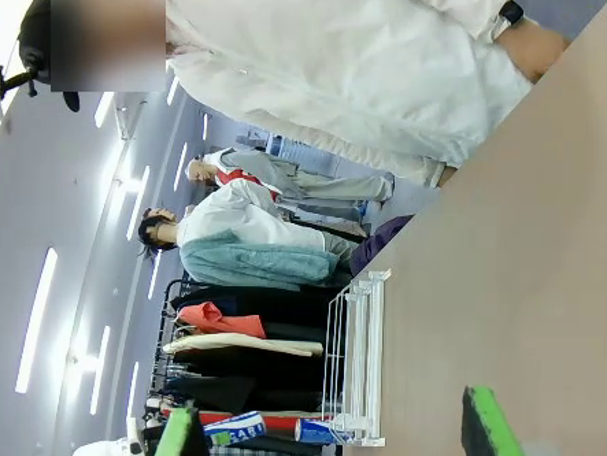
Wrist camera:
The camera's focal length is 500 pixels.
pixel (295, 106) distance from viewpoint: 30 in
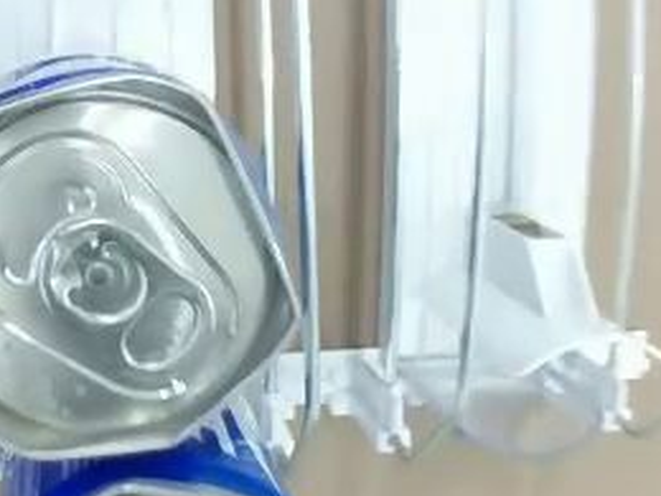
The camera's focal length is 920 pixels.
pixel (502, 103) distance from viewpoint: 11 in
